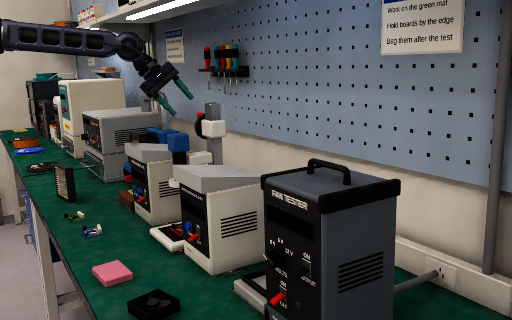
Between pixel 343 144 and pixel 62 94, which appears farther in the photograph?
pixel 62 94

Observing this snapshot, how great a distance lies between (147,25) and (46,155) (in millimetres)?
1039

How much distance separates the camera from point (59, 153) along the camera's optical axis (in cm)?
283.6

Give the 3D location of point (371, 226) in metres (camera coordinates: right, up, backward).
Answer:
(0.196, -0.113, -0.782)

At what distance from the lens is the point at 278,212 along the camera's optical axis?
82.2 centimetres

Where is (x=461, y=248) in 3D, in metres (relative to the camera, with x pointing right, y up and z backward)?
(0.462, -0.199, -1.035)

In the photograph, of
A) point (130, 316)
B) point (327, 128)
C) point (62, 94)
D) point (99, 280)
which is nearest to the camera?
point (130, 316)

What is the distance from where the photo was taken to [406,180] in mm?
1143

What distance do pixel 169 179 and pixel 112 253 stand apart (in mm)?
261

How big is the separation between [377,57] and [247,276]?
61.9 cm

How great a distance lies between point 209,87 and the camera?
1890 mm

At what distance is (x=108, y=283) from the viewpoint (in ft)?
3.596

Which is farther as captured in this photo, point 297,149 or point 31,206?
point 31,206

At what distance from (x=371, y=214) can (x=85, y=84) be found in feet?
7.247

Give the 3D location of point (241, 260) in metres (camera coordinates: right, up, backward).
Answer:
(-0.037, -0.256, -1.171)

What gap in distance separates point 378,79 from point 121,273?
79.6 centimetres

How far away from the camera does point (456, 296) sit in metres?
1.007

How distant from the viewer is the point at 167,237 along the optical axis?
4.385 feet

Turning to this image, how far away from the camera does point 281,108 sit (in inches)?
60.26

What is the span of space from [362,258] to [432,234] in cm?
39.8

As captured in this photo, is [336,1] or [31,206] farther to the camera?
[31,206]

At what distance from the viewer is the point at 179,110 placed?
228.8 cm

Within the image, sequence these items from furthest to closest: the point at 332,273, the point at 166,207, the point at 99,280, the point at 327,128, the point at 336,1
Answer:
the point at 166,207, the point at 327,128, the point at 336,1, the point at 99,280, the point at 332,273
